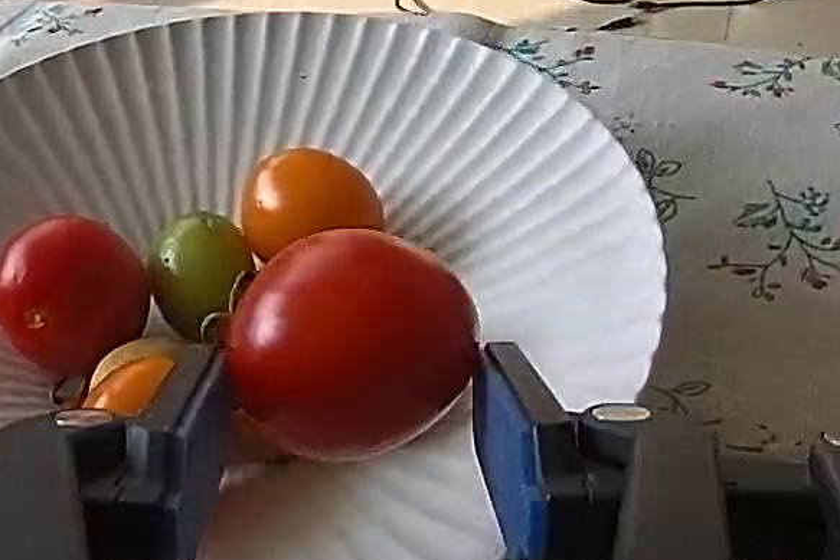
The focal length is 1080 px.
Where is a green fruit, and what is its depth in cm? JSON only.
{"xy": [200, 256], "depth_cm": 24.5}
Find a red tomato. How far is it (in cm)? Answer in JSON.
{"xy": [353, 340], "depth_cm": 13.2}
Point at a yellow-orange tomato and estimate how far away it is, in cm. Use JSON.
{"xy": [297, 190], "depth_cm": 24.9}
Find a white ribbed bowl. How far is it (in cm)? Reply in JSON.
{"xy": [144, 125], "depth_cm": 29.6}
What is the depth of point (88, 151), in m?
0.291
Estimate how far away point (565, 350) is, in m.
0.209
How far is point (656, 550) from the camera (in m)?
0.071
